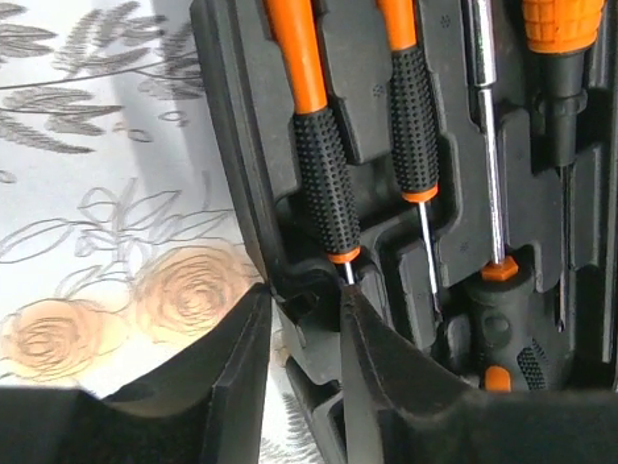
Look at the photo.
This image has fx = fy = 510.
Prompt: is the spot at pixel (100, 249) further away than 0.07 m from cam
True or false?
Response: true

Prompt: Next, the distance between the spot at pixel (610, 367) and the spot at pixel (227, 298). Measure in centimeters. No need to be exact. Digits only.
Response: 17

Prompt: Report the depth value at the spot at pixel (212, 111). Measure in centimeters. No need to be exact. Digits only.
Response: 13

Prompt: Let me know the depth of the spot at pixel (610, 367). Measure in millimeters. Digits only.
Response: 213

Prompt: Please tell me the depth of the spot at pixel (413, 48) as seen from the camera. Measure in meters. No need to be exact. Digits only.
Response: 0.13

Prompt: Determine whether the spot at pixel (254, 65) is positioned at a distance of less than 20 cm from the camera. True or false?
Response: true

